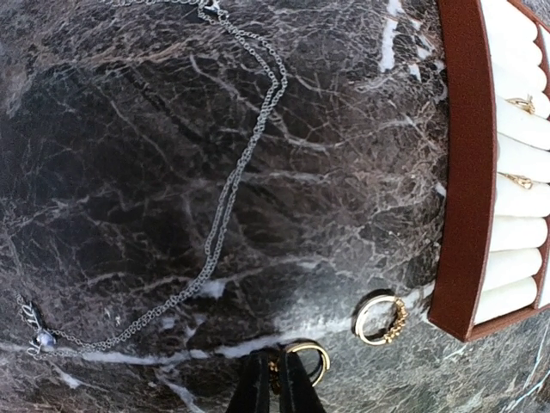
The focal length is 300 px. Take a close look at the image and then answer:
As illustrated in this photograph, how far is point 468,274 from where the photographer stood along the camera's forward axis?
9.0 cm

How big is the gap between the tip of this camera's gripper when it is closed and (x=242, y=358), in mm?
11

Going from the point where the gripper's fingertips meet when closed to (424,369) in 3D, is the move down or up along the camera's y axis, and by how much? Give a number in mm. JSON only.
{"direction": "down", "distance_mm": 24}

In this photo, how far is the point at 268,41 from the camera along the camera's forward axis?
0.086 meters

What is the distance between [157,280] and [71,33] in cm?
8.8

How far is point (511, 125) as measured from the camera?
84mm

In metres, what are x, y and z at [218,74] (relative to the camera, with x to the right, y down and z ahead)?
(-0.015, -0.041, 0.084)

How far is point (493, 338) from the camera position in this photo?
12.4cm

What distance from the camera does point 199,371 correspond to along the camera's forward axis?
0.300ft

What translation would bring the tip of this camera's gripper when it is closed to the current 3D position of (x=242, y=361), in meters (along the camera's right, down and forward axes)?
(-0.011, 0.000, 0.002)

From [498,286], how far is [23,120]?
0.610ft

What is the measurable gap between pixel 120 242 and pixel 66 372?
0.061m

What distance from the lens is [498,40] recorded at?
3.20 inches

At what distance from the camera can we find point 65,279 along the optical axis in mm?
80

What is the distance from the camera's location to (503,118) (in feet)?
0.273

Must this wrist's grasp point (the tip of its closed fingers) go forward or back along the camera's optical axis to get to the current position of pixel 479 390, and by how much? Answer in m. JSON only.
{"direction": "forward", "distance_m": 0.037}

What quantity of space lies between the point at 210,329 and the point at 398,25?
133 millimetres

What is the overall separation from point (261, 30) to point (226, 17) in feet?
0.041

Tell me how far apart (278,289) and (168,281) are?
0.115 feet

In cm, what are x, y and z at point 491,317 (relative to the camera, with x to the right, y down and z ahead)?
(9.3, 4.5, 9.2)

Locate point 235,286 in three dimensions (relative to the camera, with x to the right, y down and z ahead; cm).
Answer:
(-1.0, 2.5, 9.1)

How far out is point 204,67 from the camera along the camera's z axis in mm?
83
